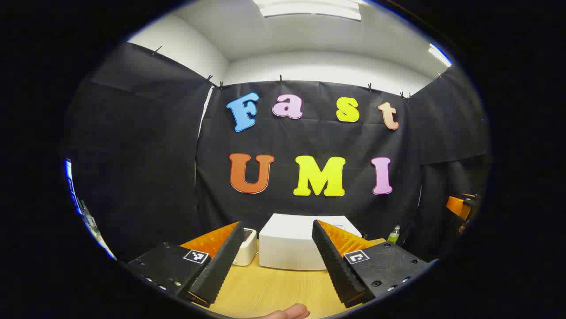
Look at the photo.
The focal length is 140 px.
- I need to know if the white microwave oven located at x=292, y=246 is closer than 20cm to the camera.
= Nope.
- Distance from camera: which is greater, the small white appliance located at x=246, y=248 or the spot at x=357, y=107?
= spot at x=357, y=107
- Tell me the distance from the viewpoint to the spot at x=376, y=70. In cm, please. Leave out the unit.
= 136.0
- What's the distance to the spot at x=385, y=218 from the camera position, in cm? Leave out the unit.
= 77.0
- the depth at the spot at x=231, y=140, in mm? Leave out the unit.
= 989
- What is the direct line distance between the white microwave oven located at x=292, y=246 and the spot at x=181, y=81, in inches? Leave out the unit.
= 53.0
